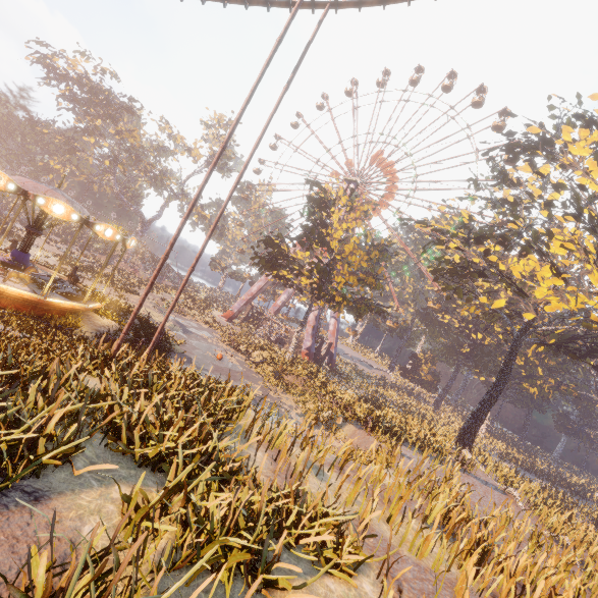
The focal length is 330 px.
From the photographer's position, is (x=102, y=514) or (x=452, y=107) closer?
(x=102, y=514)

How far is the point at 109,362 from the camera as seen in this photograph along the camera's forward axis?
959cm

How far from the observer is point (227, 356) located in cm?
2809

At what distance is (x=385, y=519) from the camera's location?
9.22 m

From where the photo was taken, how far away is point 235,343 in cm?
3363

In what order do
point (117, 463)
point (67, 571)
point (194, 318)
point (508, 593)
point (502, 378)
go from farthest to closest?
point (194, 318) > point (502, 378) > point (508, 593) > point (117, 463) > point (67, 571)

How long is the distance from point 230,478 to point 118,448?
2318 millimetres

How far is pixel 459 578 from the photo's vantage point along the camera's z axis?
303 inches

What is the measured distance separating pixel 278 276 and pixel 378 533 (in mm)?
25970

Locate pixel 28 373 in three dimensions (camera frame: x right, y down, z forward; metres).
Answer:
(-5.63, 1.54, 6.77)

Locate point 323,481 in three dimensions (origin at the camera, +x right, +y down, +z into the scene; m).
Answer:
(0.71, 5.30, 9.56)

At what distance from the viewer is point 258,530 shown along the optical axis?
5146 mm

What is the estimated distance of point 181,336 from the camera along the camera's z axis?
26825 millimetres

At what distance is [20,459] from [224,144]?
9.31 m

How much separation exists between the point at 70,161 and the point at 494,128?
260ft

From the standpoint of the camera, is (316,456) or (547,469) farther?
(547,469)

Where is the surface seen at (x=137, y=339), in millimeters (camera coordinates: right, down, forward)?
(-8223, 2063, 16519)

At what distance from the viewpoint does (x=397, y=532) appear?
8.62 meters

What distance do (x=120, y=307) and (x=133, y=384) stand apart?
14.4 metres

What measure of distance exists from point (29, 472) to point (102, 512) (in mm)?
1212

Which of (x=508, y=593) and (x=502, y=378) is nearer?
(x=508, y=593)

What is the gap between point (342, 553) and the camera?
6.19m

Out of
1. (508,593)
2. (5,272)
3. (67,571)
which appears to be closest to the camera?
(67,571)
